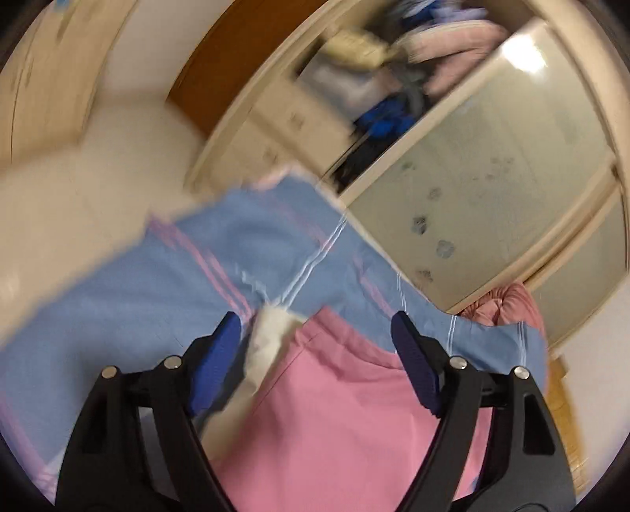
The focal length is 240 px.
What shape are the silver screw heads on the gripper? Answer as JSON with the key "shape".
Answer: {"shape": "round"}
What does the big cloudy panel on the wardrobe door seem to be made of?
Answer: The panel seems to be made of frosted glass.
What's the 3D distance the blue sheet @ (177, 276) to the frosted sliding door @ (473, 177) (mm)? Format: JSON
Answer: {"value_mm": 1010}
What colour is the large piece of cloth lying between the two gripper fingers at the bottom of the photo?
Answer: The cloth is pink.
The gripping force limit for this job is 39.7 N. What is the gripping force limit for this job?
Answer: The gripping force limit is 39.7 N.
